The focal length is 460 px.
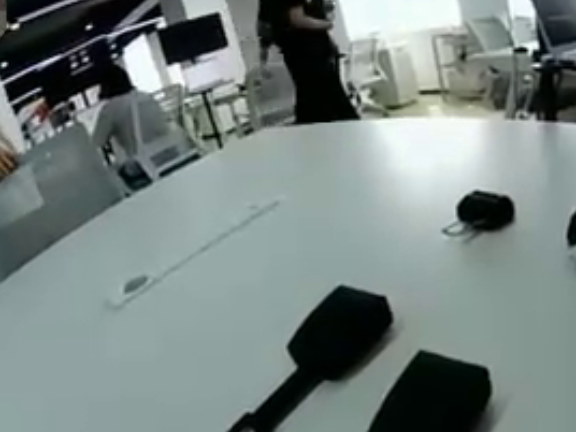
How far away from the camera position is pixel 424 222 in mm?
487

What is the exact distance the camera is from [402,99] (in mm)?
4463

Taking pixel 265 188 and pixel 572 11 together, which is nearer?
pixel 265 188

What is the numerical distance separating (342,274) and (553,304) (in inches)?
7.95

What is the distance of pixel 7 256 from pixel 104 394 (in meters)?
0.875

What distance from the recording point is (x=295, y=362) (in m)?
0.327

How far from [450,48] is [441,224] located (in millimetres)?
4228

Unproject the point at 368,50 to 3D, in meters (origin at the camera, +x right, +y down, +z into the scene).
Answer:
(0.781, -1.768, 4.525)

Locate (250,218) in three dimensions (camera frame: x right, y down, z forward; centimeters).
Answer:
(-5.5, 0.2, 66.2)

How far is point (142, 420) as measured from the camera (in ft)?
1.086

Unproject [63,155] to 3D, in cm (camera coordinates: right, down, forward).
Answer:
(-62.5, -19.1, 115.7)

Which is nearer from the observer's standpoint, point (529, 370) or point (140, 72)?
point (529, 370)

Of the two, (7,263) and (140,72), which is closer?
(7,263)

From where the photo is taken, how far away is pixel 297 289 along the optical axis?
43.7cm

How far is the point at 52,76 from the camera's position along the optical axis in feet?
14.074

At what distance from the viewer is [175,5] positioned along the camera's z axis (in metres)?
5.500

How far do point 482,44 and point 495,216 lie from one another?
9.266 ft

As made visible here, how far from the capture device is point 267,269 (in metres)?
0.496

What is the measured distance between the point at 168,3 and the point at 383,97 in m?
3.245

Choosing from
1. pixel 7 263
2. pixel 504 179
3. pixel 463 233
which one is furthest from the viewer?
pixel 7 263

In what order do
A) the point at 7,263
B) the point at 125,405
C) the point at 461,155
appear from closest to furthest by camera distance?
the point at 125,405, the point at 461,155, the point at 7,263

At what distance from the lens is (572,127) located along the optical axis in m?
0.666
